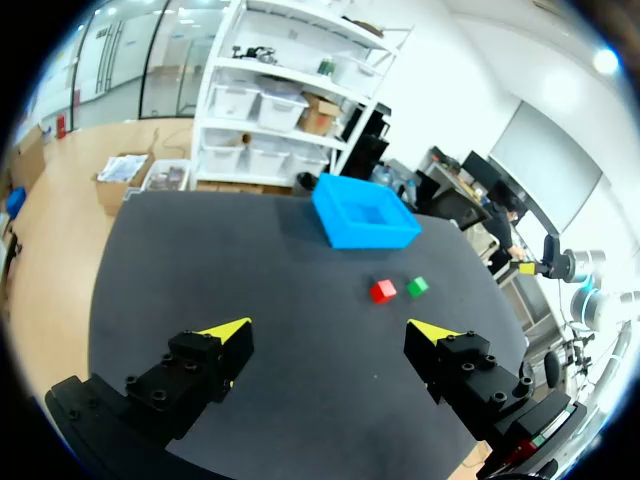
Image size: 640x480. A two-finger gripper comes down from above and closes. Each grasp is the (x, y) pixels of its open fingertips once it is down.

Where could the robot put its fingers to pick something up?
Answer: [[369, 282], [385, 308]]

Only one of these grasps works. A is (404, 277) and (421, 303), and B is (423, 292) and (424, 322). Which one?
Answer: A

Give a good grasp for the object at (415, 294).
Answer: [[413, 276], [413, 303]]

